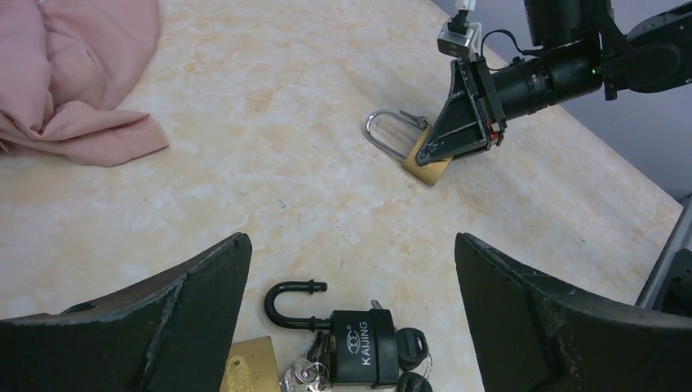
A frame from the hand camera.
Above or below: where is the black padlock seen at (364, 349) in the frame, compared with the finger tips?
below
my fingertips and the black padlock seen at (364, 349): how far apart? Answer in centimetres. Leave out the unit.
14.5
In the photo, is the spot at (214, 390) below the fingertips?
yes
